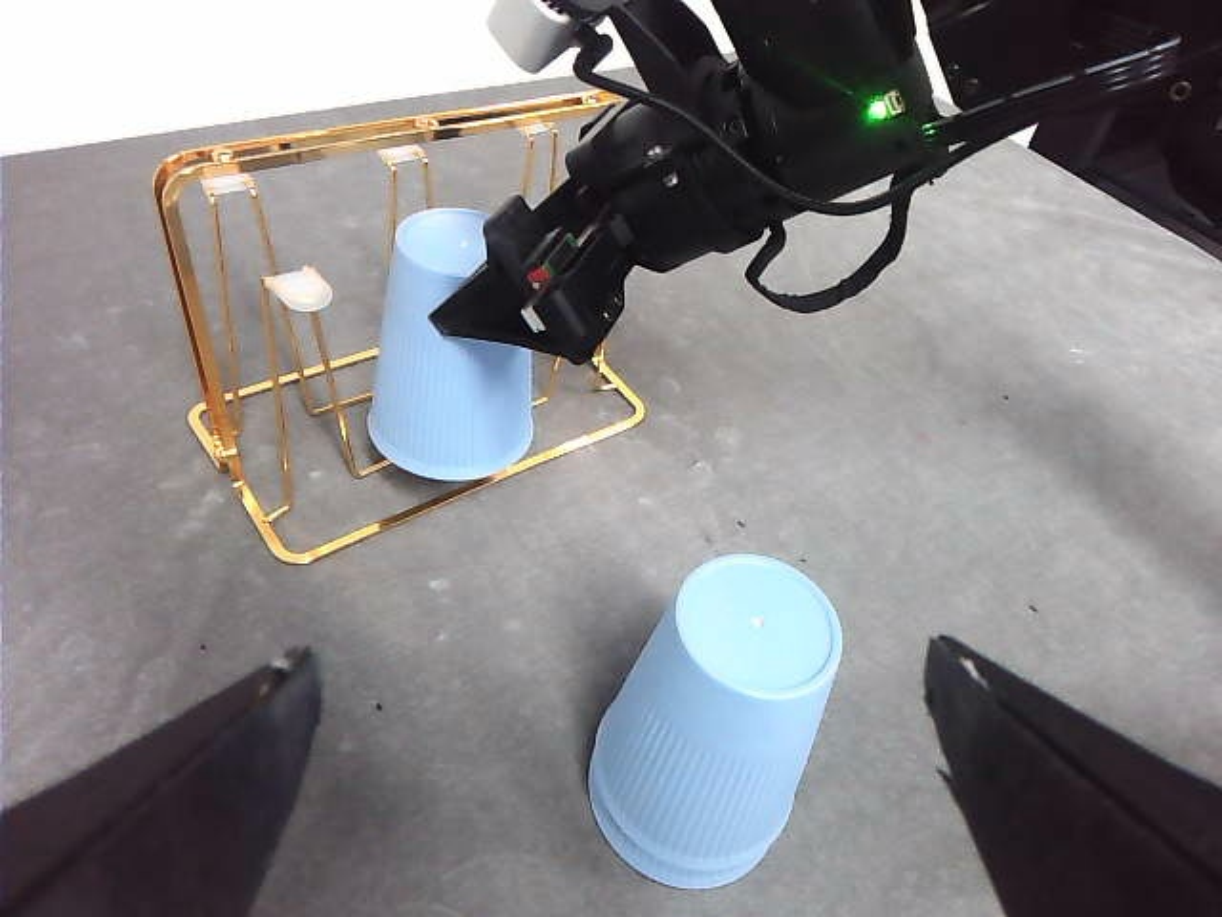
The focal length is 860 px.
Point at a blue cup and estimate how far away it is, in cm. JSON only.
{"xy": [707, 734], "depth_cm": 28.7}
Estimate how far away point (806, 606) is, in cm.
29.2
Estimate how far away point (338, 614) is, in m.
0.407
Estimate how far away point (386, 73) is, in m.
0.755
